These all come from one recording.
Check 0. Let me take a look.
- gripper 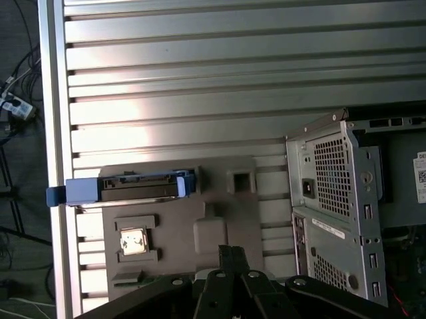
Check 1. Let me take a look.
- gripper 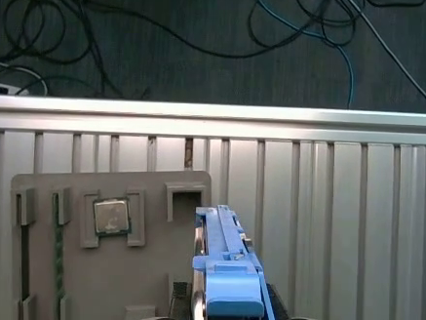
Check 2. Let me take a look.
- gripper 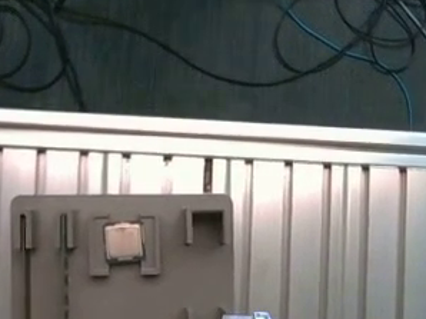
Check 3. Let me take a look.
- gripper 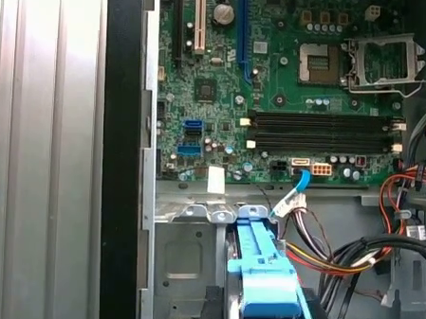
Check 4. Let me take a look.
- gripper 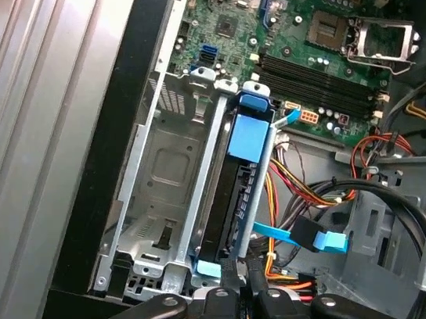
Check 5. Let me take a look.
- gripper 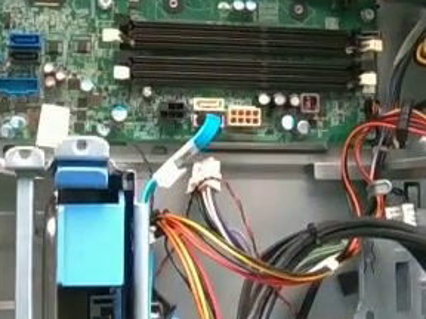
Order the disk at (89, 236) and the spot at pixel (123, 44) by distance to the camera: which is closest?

The disk at (89, 236).

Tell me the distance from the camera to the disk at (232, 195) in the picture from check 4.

19.4 cm.

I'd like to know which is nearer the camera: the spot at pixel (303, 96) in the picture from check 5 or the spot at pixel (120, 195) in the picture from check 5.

The spot at pixel (120, 195) in the picture from check 5.

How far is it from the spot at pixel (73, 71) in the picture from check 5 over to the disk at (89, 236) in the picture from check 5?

16.3 cm.

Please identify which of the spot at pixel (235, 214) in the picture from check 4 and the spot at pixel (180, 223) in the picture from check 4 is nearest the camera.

The spot at pixel (235, 214) in the picture from check 4.

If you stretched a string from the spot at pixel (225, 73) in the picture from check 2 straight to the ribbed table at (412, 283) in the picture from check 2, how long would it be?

97.9 cm.

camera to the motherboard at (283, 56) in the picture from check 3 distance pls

36.5 cm.

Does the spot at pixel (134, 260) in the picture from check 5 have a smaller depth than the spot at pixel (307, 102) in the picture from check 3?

Yes.

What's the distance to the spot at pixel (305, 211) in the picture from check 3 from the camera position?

35.2 cm.

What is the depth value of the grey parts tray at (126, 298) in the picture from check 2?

52.2 cm.

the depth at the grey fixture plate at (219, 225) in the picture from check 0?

22.9 cm.

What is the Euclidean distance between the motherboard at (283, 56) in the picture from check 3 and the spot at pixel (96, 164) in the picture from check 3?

21.2 cm.

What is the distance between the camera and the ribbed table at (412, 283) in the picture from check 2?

56.1 cm.

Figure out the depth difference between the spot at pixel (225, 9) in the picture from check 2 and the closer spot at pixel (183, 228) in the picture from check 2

95.2 cm.

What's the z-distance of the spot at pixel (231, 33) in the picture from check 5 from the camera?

33.9 cm.

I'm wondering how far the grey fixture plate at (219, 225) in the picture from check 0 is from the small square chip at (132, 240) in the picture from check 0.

17.5 cm.

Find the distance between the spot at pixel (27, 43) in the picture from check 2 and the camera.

142.7 cm.

